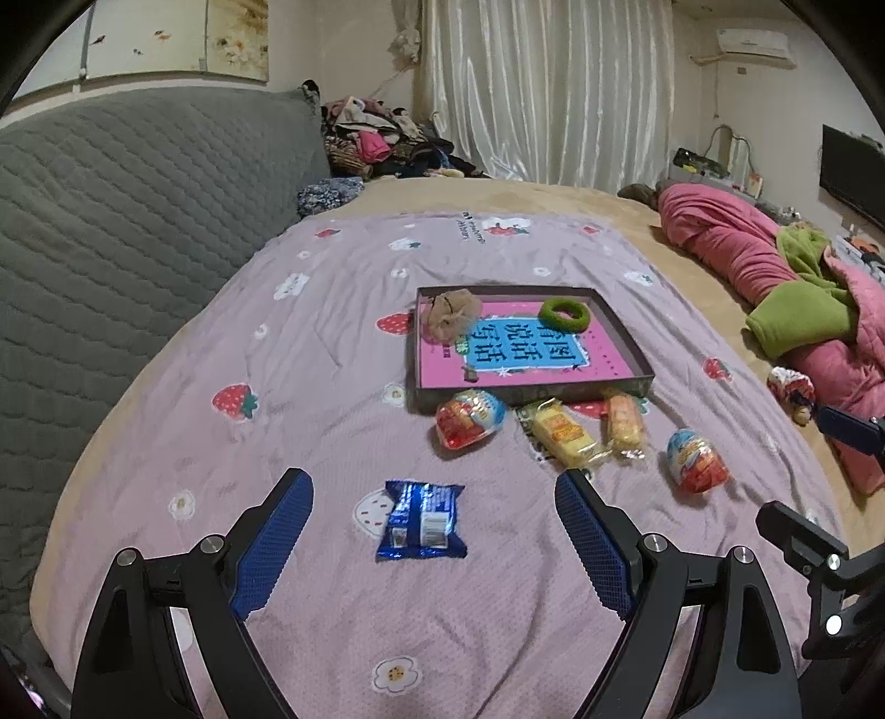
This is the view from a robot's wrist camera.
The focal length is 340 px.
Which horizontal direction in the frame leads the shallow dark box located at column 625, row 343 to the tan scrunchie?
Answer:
left
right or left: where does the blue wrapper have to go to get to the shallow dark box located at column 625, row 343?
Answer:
right
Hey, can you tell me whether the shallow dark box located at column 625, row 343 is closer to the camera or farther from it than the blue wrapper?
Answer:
farther
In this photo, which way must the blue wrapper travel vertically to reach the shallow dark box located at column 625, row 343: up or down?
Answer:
up
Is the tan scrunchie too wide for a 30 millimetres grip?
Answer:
yes
